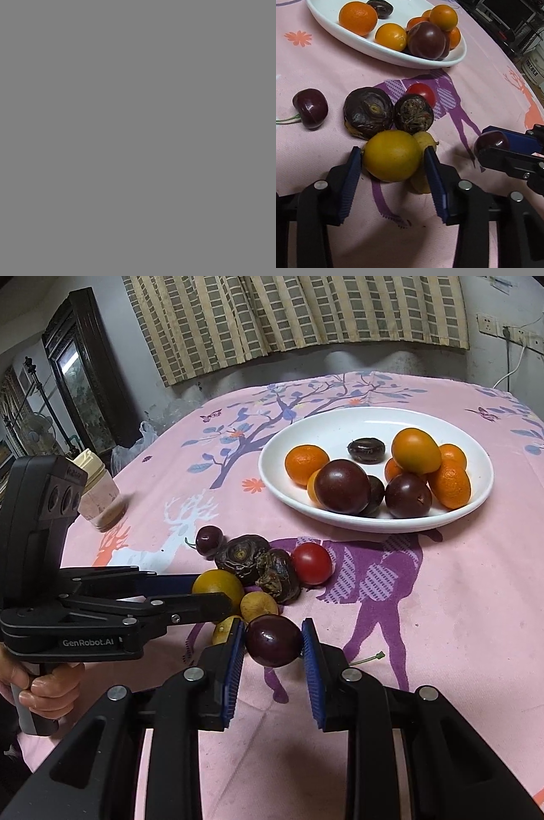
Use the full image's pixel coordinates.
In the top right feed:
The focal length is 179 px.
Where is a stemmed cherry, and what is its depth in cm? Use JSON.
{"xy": [310, 108], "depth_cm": 11.5}
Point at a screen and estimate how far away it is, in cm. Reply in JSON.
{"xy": [505, 6], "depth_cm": 107.7}
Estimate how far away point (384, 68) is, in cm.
19.4
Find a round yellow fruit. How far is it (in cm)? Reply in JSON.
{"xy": [392, 159], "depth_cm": 10.9}
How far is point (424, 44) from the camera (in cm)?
16.3
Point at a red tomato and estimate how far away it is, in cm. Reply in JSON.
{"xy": [422, 92], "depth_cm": 16.4}
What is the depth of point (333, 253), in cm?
8.4
